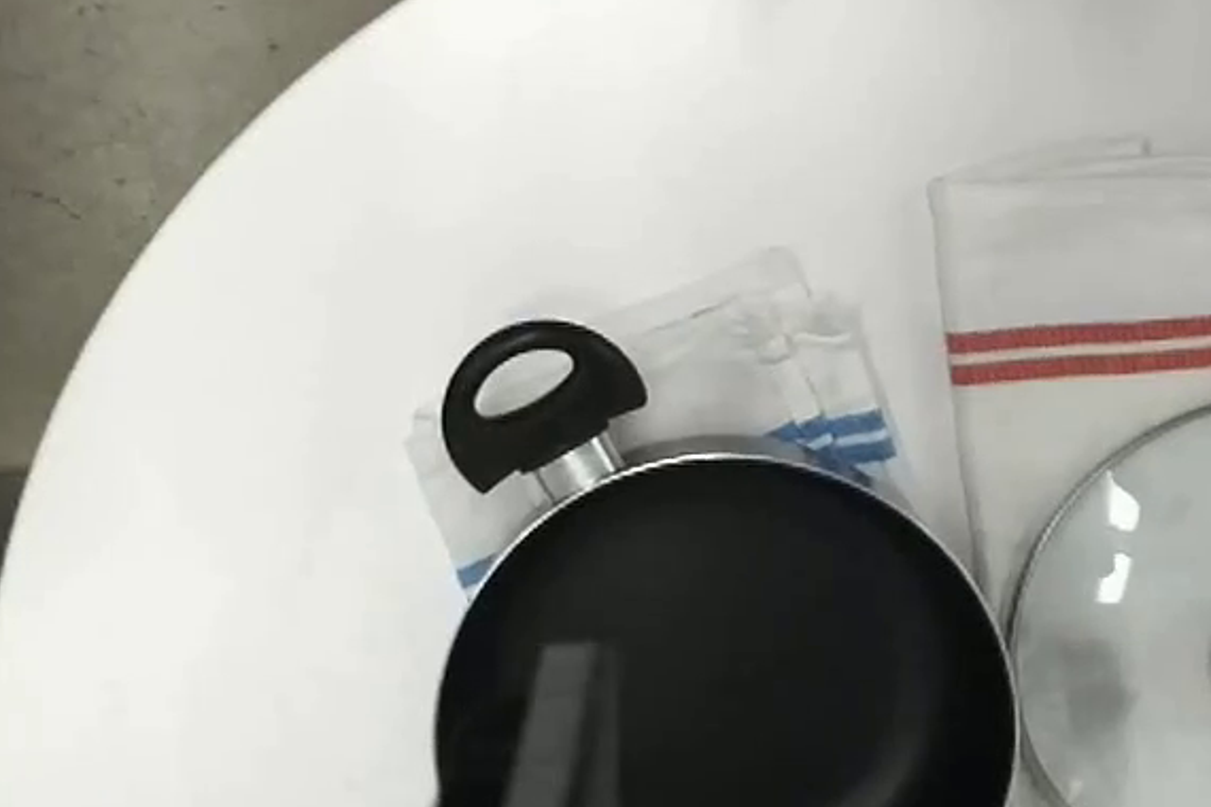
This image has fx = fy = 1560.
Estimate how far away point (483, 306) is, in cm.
73.3
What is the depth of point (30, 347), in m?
1.508
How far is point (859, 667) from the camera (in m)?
0.752
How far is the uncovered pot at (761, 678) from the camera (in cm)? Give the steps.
True size ≈ 25.5 cm
Edges: (489, 567), (1005, 791)
Size in pixels = sqrt((1005 - 489)^2 + (791 - 567)^2) = 563 px
Distance = focal length * true size / size in pixels = 1560 * 25.5 / 563 = 70.7 cm
